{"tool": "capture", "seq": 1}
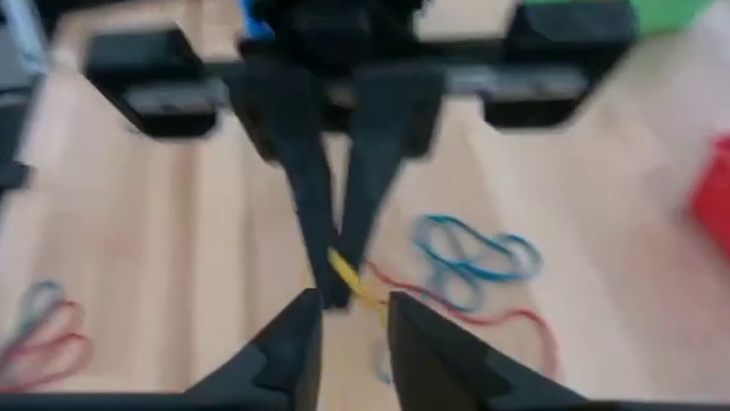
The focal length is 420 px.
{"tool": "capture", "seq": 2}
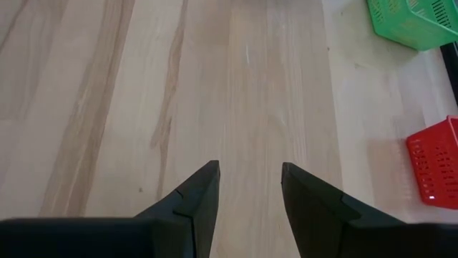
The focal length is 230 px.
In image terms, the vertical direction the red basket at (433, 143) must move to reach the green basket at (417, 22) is up.
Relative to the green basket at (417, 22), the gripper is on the left.
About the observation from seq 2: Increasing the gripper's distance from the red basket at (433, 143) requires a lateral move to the left.
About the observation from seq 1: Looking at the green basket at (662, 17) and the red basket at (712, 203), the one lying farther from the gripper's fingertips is the green basket.
